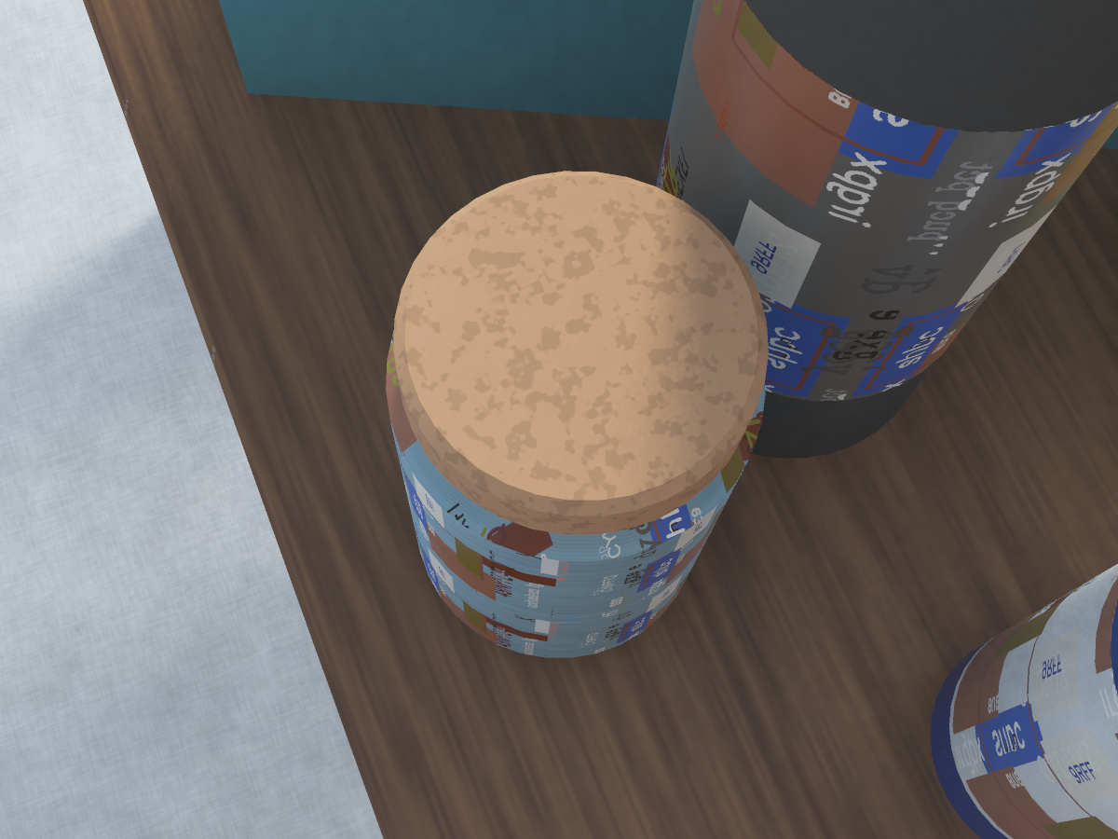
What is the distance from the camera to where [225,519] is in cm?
126.7

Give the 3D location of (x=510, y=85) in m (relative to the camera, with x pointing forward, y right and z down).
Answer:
(0.362, -0.013, -0.087)

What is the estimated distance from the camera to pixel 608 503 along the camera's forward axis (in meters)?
0.216

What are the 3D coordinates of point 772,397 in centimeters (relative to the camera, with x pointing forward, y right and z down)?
(30.7, 4.7, -0.5)

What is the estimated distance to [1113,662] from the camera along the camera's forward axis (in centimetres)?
22.4

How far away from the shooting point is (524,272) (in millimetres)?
229

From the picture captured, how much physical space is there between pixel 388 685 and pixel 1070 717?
0.494 ft

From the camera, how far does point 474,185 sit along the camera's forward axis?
0.365 meters

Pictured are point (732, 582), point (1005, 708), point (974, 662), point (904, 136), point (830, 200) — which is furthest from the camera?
point (732, 582)

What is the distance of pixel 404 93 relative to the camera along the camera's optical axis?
0.369m

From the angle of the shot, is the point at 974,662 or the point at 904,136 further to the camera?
the point at 974,662

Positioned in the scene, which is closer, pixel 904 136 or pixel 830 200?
pixel 904 136

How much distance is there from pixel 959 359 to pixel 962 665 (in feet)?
0.265

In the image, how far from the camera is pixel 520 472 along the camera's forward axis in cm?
21.7

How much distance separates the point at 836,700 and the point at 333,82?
0.665ft

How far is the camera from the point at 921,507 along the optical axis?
33.9 cm

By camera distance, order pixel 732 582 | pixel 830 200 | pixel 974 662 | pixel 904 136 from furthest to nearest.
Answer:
pixel 732 582 > pixel 974 662 > pixel 830 200 > pixel 904 136

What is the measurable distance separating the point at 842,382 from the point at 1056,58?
0.117m

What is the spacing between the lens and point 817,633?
0.327m

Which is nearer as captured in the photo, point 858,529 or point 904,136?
point 904,136

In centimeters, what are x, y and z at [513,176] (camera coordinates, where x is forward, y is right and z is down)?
(36.7, -1.2, -6.4)

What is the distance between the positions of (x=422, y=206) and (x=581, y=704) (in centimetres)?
13.5

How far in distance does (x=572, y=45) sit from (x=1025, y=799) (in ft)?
0.666
